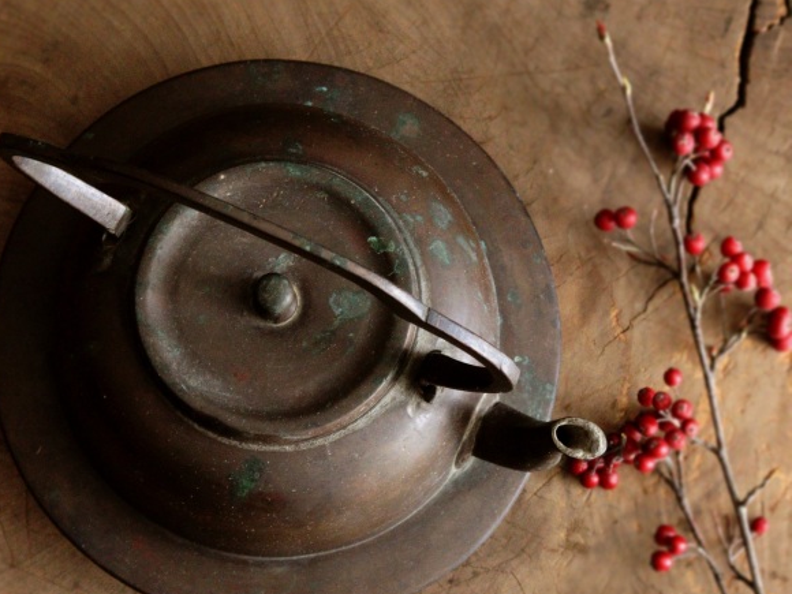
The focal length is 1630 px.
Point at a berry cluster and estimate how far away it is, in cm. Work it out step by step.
Pixel: (642, 437)
Edges: (583, 486), (686, 399)
Size in pixels = √((686 - 583)² + (486 - 399)²) = 135 px
Physical size ≈ 5.2 cm
Depth = focal length × physical size / size in pixels = 1630 × 5.2 / 135 = 62.8 cm
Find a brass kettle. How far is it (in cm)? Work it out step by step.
Pixel: (276, 344)
Edges: (19, 224), (598, 454)
Size in pixels = √((598 - 19)² + (454 - 224)²) = 623 px
Physical size ≈ 21.9 cm
Depth = focal length × physical size / size in pixels = 1630 × 21.9 / 623 = 57.3 cm
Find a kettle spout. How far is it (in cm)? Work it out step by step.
Pixel: (534, 440)
Edges: (474, 439), (605, 441)
Size in pixels = √((605 - 474)² + (441 - 439)²) = 131 px
Physical size ≈ 4.5 cm
Depth = focal length × physical size / size in pixels = 1630 × 4.5 / 131 = 56.0 cm
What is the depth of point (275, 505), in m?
0.563
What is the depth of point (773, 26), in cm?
66.4
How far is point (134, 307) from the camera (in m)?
0.552
